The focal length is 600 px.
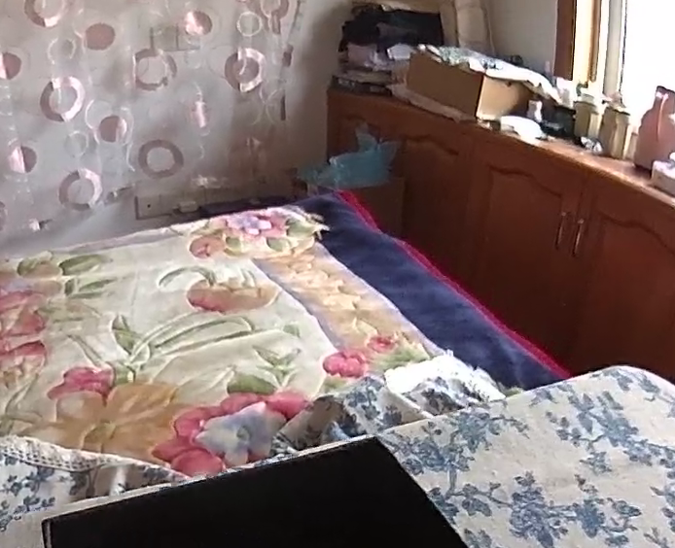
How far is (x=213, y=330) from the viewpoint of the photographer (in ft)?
3.120

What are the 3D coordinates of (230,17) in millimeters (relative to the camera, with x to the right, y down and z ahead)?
(-309, -898, 1918)

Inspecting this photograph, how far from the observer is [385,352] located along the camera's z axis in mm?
945

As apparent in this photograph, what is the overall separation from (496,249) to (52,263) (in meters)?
1.177

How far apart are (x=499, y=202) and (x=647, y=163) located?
0.451 m

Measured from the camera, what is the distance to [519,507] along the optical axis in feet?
0.900

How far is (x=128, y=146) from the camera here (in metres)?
1.918

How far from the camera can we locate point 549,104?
175.0cm

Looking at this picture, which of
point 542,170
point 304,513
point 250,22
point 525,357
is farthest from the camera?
point 250,22

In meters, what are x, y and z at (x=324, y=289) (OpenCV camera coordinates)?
(-0.025, 0.028, 1.130)

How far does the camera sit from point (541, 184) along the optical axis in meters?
1.524

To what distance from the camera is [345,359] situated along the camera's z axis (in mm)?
909

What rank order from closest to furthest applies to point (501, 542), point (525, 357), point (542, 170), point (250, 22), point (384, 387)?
point (501, 542)
point (384, 387)
point (525, 357)
point (542, 170)
point (250, 22)

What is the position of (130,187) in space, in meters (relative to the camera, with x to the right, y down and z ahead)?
(-0.690, -0.320, 1.974)

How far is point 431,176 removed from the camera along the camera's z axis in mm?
1876

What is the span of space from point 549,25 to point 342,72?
2.627 feet

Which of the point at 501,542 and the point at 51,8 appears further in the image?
the point at 51,8

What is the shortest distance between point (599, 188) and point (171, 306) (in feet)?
3.418

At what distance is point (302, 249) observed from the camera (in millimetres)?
1294

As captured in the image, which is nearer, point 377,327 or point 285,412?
point 285,412

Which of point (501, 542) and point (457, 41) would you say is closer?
point (501, 542)

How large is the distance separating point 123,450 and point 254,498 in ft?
1.705

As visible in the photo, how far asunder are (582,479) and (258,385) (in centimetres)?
57.8
